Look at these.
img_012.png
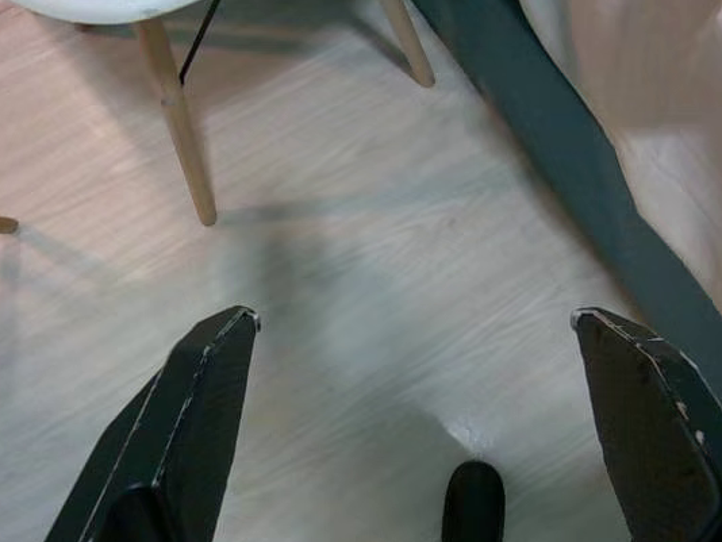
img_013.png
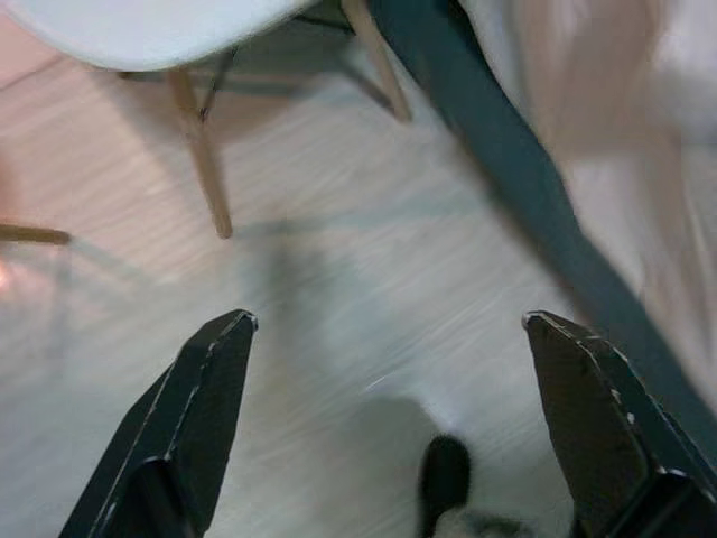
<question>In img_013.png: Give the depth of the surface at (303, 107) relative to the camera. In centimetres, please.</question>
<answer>82.6</answer>
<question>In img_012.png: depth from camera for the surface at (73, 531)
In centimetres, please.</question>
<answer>6.3</answer>
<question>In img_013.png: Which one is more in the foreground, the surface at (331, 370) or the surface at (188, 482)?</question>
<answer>surface at (188, 482)</answer>
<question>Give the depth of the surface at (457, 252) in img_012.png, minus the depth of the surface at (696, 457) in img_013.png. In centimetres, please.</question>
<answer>63.8</answer>
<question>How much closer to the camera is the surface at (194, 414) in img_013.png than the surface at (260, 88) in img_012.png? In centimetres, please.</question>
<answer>73.8</answer>
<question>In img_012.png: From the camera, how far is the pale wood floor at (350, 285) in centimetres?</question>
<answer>70.2</answer>
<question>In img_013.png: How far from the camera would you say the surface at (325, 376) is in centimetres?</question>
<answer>66.0</answer>
